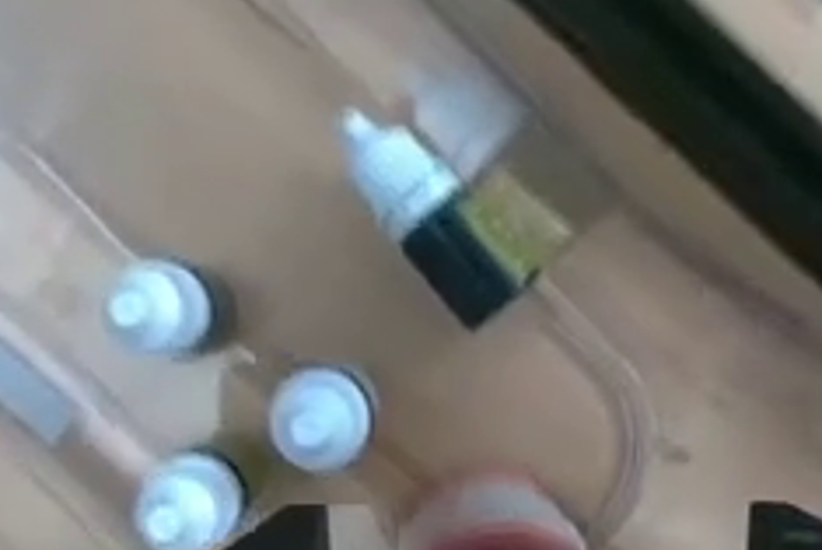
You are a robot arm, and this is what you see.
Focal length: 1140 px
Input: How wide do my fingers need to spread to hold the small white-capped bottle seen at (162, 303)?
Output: 1.7 cm
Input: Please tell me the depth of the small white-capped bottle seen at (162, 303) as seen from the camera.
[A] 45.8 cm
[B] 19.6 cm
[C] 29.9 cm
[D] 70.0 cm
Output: B
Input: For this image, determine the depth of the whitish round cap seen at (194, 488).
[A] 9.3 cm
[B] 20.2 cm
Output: B
